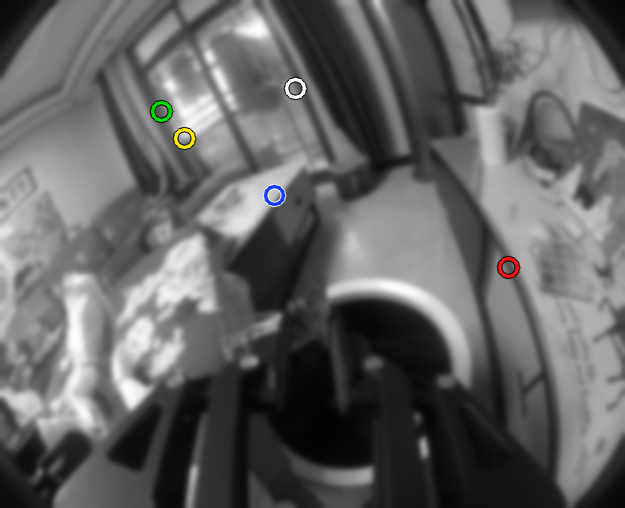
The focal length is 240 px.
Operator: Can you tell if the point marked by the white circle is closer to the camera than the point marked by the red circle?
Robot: no
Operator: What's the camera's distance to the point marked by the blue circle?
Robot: It's roughly 1.1 m from the lens.
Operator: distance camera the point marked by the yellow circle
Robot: Roughly 2.2 m.
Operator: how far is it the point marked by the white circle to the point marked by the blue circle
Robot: ~1.4 m
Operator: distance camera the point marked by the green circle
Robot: Depth: 2.0 m.
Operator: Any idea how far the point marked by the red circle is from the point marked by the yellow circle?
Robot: I'd say 3.0 m.
